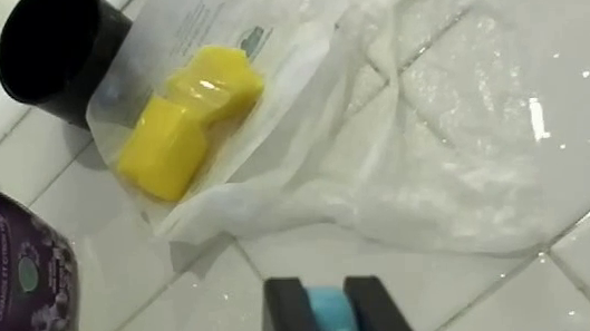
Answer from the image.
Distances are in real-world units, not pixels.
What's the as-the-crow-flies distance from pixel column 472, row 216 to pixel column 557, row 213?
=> approximately 3.5 centimeters
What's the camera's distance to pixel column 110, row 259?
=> approximately 46.6 centimeters
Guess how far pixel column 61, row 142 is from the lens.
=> approximately 50.7 centimeters
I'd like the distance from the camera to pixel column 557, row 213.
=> approximately 37.0 centimeters
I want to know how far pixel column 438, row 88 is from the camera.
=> approximately 41.0 centimeters
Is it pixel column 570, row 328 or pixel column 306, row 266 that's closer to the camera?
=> pixel column 570, row 328
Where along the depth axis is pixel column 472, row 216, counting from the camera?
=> approximately 38.2 centimeters
